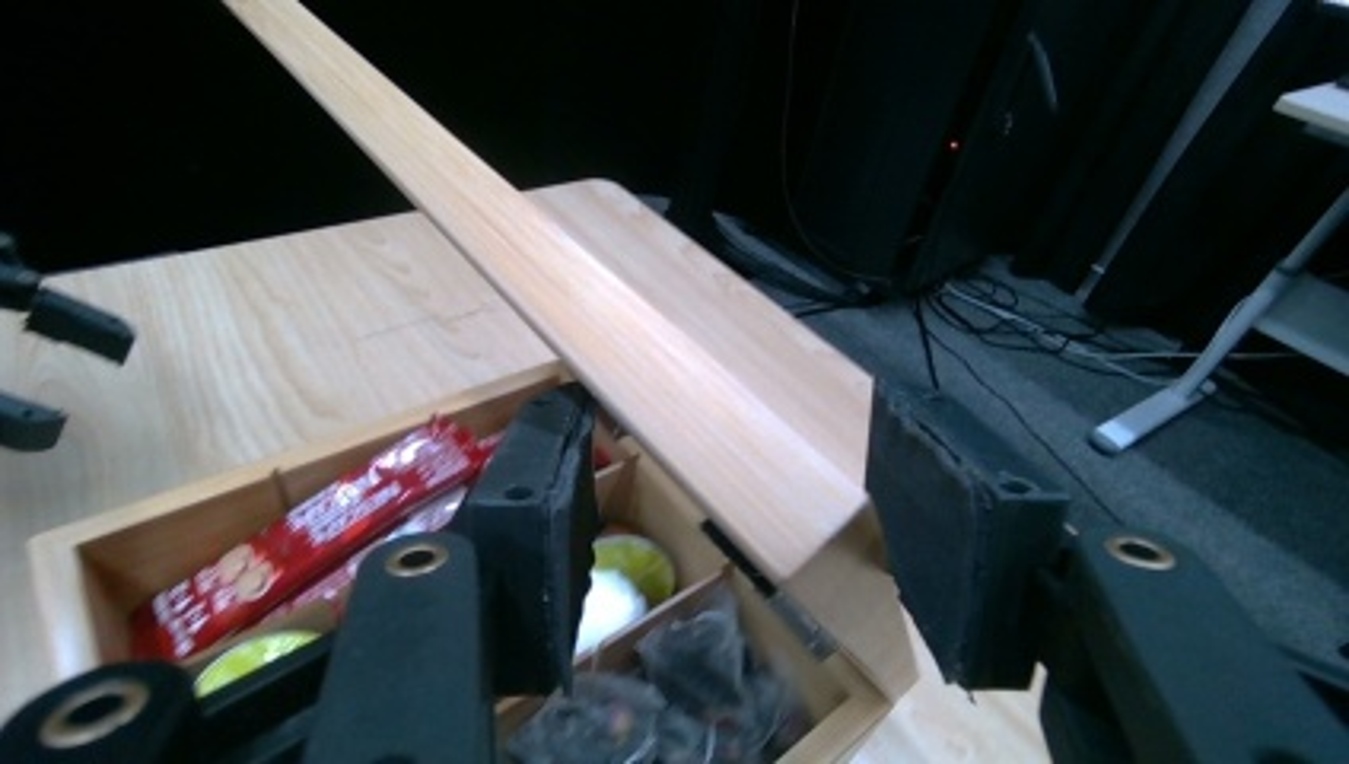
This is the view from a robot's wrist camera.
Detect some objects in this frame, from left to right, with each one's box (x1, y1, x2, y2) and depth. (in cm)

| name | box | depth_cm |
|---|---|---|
| wooden box | [29, 366, 910, 761] | 25.3 |
| red snack package | [130, 417, 484, 659] | 27.0 |
| white ball | [576, 570, 646, 656] | 27.9 |
| dark plastic bag | [636, 589, 792, 764] | 25.7 |
| white metal desk | [1091, 83, 1349, 455] | 147.4 |

